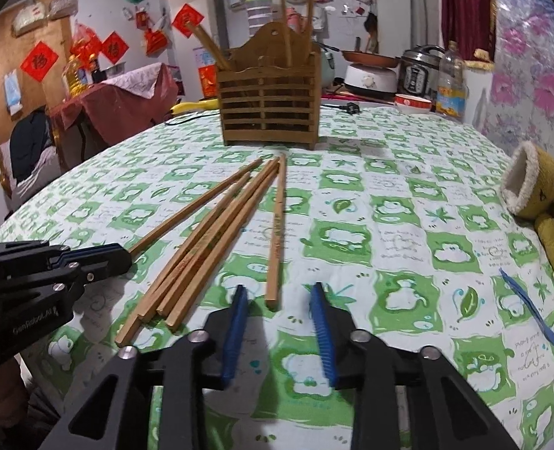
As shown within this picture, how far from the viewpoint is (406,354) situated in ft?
0.228

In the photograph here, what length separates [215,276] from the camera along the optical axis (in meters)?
0.140

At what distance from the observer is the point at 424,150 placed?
1.010ft

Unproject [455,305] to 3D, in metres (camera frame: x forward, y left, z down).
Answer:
(0.106, -0.107, 0.048)

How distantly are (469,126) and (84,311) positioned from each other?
0.883 meters

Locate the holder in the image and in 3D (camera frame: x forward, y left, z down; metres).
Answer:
[268, 99], at (0.294, 0.012, -0.171)

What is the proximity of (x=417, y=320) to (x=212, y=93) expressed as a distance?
232.0cm

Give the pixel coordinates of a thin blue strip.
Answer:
(531,309)

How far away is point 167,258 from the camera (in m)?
0.154

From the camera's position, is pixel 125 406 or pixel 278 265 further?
pixel 278 265

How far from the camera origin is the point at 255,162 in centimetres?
27.2

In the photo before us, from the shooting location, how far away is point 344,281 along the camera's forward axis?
0.132 m

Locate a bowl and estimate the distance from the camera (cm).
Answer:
(413, 101), 55.7 cm

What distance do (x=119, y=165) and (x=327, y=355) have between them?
41.4 cm

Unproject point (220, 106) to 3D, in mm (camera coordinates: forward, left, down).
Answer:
(318, 84, -177)

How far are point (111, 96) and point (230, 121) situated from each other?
1.526m

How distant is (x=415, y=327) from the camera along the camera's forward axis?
0.101 m

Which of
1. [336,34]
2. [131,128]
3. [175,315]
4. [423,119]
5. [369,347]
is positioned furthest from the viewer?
[336,34]

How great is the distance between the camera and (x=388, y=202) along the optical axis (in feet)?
0.643

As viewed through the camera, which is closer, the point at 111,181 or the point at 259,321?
the point at 259,321
